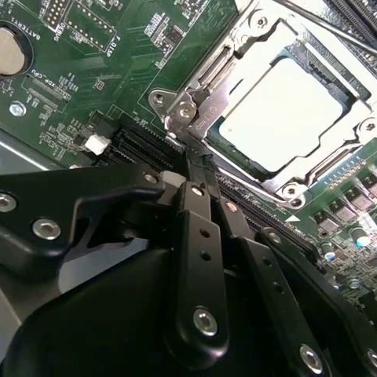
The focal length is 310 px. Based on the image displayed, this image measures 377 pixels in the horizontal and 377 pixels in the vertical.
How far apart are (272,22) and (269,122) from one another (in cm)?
4.0

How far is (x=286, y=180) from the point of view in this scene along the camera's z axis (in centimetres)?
16.0

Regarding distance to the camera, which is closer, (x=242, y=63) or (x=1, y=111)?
(x=242, y=63)

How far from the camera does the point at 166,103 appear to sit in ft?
0.471

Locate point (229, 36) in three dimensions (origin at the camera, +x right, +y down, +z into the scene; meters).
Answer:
(0.016, -0.060, 0.124)

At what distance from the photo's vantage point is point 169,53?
0.132 meters

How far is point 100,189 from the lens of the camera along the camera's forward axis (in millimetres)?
92

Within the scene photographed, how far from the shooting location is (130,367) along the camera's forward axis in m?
0.055

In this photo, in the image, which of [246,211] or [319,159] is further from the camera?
[246,211]

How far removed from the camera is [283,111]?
137 mm

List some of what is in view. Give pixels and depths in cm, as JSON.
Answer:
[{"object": "thin metal lever rod", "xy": [346, 35], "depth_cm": 12.6}, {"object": "round silver coin battery", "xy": [1, 48], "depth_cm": 12.6}, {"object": "cpu cover", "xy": [362, 127], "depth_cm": 14.2}, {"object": "green motherboard", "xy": [119, 71], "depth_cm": 13.7}]

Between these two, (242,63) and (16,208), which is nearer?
(16,208)

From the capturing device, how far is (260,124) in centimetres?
14.1

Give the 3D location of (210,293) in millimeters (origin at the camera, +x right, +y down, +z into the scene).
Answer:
(5, 24, 71)

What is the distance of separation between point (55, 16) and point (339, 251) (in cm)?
19.6

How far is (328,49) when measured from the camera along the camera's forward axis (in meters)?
0.128

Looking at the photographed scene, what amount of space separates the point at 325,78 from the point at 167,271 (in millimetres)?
108

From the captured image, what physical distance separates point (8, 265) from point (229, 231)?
6.8 cm
